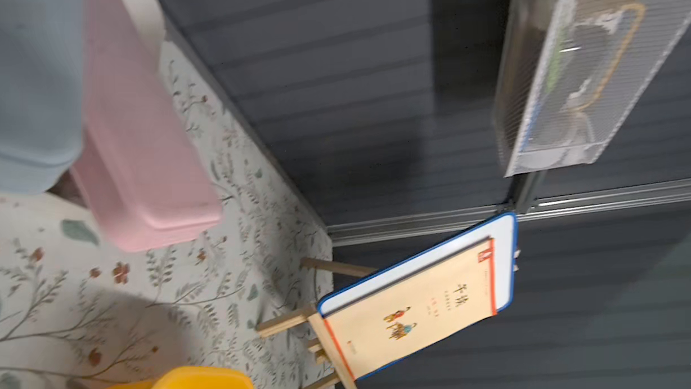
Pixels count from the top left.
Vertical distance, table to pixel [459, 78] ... 11.7 inches
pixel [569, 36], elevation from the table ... 14.2 inches
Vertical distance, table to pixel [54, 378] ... 0.0 inches
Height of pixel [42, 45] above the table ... 3.5 inches
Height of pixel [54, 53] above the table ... 3.5 inches
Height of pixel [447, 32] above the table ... 11.0 inches
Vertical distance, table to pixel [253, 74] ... 1.3 inches
